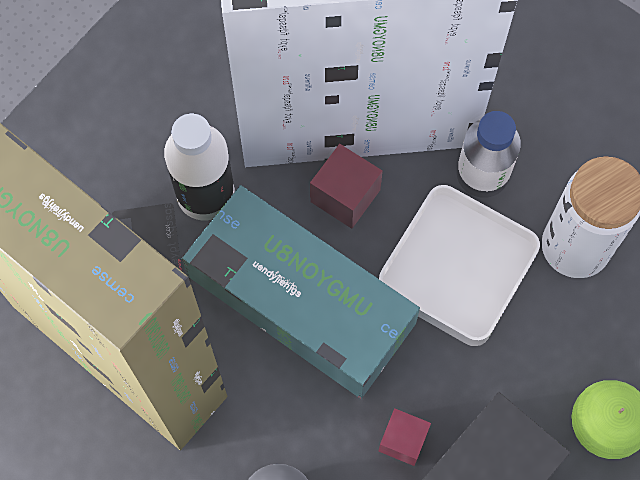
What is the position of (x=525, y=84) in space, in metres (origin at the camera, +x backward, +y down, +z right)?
(-1.115, -0.140, 0.186)

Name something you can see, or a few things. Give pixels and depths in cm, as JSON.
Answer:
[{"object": "box", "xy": [300, 291], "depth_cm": 99.7}, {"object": "tray", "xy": [460, 264], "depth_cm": 105.5}]

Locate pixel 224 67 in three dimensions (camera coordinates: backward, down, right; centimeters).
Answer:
(-112.2, -15.7, -8.7)

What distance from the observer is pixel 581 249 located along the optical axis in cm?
98.5

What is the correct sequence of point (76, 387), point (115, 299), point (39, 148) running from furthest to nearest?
1. point (39, 148)
2. point (76, 387)
3. point (115, 299)

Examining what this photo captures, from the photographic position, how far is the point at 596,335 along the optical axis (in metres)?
1.036

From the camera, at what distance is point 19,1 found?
6.207ft

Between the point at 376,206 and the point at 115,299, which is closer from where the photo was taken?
the point at 115,299

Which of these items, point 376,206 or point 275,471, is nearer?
point 275,471

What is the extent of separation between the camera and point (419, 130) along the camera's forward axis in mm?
1050

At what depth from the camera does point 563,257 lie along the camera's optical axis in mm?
1018

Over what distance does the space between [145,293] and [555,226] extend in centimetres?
41.0

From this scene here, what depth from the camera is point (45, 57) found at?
1.860 m

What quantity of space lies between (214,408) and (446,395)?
191mm

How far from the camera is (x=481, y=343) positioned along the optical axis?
3.375 ft

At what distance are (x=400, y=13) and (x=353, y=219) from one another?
0.779 feet

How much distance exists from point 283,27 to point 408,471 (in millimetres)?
375

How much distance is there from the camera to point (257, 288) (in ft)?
3.272
